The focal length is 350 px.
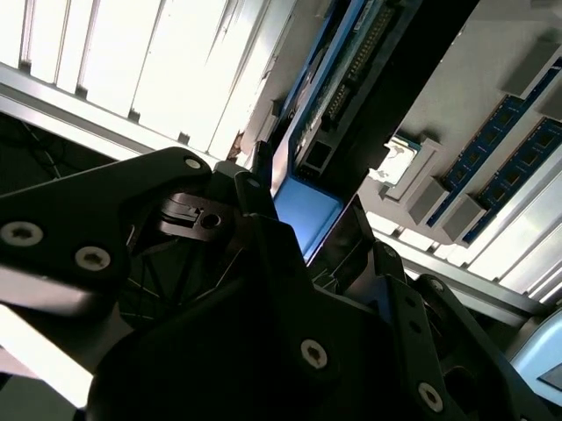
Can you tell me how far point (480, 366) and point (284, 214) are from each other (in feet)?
0.24

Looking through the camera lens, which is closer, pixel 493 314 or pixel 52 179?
pixel 493 314

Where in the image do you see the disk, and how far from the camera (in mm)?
(307, 210), 118 mm

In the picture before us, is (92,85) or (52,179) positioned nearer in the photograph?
(92,85)

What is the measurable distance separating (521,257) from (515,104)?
16.0 centimetres

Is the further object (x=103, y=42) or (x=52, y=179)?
(x=52, y=179)

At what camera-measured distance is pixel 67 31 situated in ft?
0.77

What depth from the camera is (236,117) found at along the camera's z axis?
0.26 metres

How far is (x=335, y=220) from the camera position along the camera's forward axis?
0.12 meters

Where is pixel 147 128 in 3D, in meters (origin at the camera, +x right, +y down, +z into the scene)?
(-0.102, -0.062, 0.266)

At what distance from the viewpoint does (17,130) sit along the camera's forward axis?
1.11 meters

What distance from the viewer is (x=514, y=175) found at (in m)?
0.26

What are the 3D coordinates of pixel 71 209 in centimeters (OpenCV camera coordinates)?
(-4.3, 0.0, 7.2)

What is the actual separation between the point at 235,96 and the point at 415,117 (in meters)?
0.13

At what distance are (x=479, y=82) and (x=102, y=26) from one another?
0.26 metres

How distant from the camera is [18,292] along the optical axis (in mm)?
59

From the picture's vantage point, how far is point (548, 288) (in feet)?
1.12

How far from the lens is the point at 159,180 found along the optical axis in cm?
9.4
